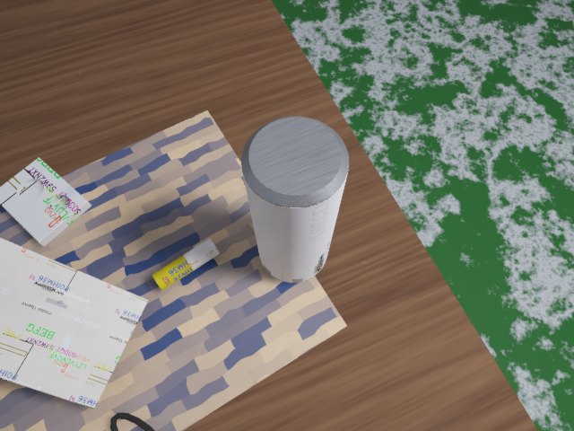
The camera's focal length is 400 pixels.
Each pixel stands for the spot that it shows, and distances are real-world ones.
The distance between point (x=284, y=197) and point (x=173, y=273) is 14.6 cm.
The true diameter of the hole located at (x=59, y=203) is 1.6 cm.
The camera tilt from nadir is 25 deg.
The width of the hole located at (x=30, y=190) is 2.2 cm.
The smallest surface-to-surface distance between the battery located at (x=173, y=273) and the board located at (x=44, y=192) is 8.7 cm.
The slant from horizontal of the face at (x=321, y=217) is 90 deg.
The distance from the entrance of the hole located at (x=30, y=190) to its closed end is 0.4 cm.
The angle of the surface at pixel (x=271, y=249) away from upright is 0 deg.
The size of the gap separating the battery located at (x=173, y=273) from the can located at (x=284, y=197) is 3.0 cm.
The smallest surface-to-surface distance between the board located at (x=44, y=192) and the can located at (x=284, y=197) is 14.6 cm.
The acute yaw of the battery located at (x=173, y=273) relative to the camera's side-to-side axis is 36 deg.
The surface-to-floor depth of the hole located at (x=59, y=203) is 0.7 cm.
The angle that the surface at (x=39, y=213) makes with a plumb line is 90 deg.
